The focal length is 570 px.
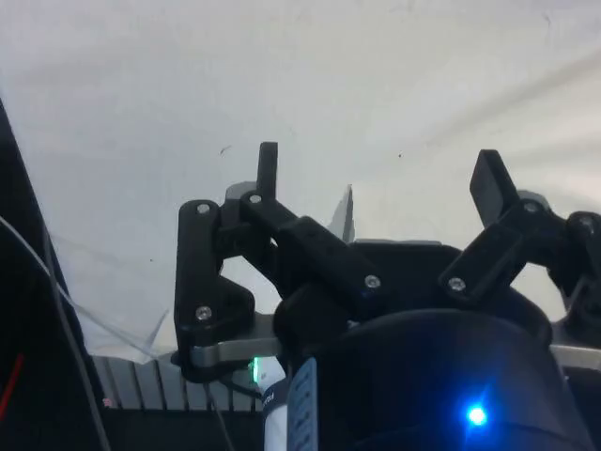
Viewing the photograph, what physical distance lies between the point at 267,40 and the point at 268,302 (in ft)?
1.283

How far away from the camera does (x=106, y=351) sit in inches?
34.02

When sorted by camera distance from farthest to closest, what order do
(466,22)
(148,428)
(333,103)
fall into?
(148,428), (333,103), (466,22)

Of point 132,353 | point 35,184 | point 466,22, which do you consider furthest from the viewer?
point 132,353

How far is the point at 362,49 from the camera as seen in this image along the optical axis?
0.554 metres

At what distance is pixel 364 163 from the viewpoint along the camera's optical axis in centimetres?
64.9

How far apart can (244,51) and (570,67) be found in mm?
320

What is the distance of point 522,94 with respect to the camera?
23.13 inches

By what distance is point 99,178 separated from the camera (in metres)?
0.667

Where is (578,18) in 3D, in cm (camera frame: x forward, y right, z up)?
(53.2, 25.6, 20.1)

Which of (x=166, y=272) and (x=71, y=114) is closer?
(x=71, y=114)

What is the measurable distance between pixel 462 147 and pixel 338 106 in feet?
0.487

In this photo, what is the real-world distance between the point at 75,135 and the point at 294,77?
9.78 inches

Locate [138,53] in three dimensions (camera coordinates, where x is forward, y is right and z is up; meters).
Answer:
(0.557, -0.159, 0.177)

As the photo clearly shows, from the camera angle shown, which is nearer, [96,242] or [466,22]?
[466,22]

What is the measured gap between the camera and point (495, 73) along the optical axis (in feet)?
1.875

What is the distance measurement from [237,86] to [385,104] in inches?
6.08

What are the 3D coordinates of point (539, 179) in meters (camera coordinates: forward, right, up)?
(0.667, 0.275, 0.065)

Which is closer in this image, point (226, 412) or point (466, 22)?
point (466, 22)

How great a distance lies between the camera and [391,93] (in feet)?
1.928

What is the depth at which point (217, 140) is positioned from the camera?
2.061 feet

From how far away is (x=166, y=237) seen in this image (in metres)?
0.735

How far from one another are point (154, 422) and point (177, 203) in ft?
1.446
